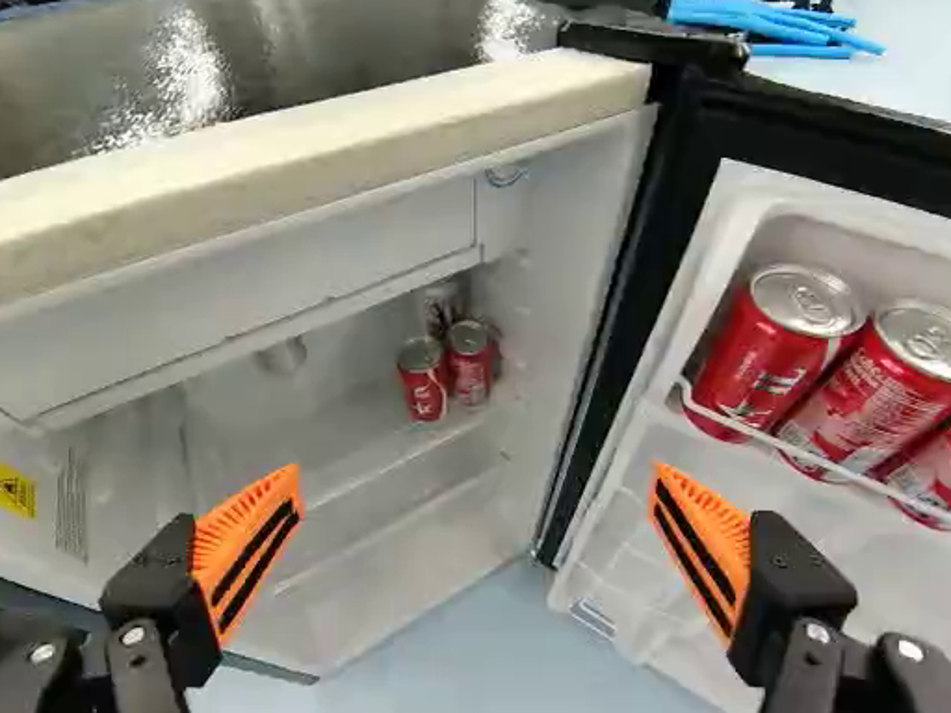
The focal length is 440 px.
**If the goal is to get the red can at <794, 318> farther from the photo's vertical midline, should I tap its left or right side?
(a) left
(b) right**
(a) left

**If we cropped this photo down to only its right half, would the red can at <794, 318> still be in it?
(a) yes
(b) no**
(a) yes

